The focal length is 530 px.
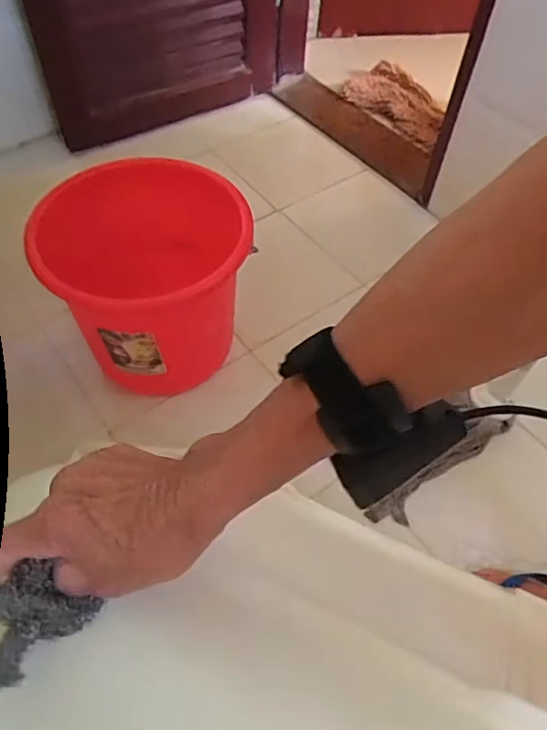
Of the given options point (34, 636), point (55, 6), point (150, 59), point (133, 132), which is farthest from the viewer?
point (133, 132)

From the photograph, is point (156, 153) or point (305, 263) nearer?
point (305, 263)

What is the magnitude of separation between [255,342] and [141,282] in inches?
10.73

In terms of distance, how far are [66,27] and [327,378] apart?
1198 millimetres

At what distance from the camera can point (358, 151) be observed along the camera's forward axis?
55.52 inches

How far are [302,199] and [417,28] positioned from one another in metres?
0.904

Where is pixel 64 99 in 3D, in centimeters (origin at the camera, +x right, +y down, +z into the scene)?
(-47.9, -60.9, 122.7)

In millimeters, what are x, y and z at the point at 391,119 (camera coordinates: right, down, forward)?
(325, -673, 1467)

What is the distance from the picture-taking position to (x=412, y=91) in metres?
1.525

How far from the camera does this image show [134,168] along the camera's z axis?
832 millimetres

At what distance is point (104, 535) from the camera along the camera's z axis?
0.266 metres

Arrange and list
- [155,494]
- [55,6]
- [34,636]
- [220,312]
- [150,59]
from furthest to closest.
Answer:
[150,59], [55,6], [220,312], [34,636], [155,494]

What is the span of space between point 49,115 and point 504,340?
4.414ft

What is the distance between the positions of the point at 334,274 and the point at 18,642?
0.995 metres

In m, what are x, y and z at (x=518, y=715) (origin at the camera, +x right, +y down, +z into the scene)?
(0.118, 0.169, 0.257)

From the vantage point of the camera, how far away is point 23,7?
1.047m

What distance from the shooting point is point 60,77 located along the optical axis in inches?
46.54

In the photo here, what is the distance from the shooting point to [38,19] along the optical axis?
1074mm

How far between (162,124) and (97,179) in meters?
0.654

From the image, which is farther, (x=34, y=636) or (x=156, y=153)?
(x=156, y=153)

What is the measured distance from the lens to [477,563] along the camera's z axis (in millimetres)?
828

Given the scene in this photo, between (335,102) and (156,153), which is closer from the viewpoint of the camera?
(156,153)

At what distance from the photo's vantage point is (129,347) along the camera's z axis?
2.688 feet
